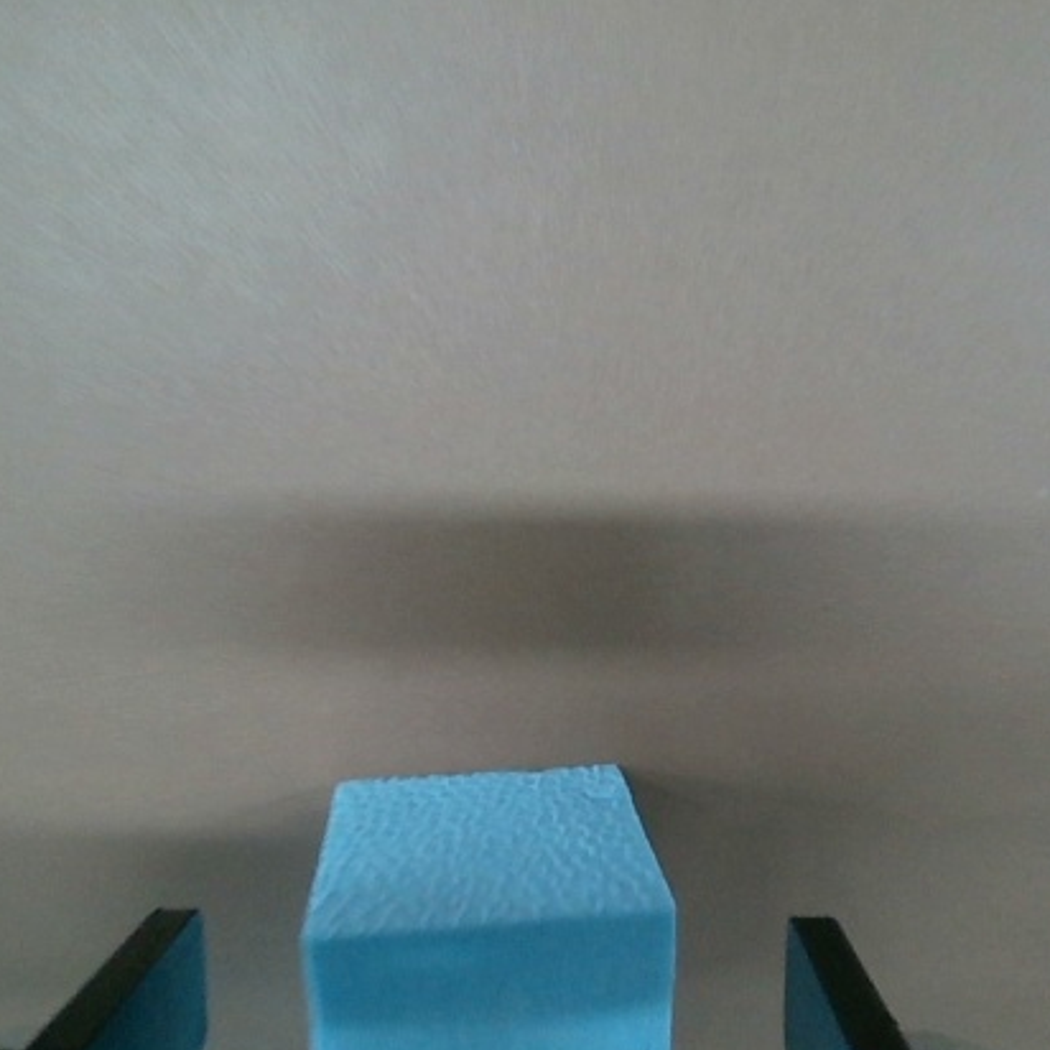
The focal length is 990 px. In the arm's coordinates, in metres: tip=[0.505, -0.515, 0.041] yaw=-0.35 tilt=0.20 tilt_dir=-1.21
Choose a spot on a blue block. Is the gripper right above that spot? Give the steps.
Blue block: at (485, 962)
Going straight down, the gripper lands at: (499, 934)
Error right in the image: about -0.003 m
Error up in the image: about 0.002 m
Image right, in the arm's axes = (cos(yaw), sin(yaw)) = (cos(-0.35), sin(-0.35)) = (0.939, -0.343)
Image up, in the arm's axes = (-sin(yaw), cos(yaw)) = (0.343, 0.939)
Move = error right * image right + error up * image up = -0.003 * (0.939, -0.343) + 0.002 * (0.343, 0.939) = (-0.002, 0.003) m
Target = tip + move = (0.505, -0.515) + (-0.002, 0.003) = (0.503, -0.512) m
Length of the move = sqrt((-0.002)^2 + 0.003^2) = 0.004 m
Lined up (within 0.02 m)? 0.004 < 0.02, so yes
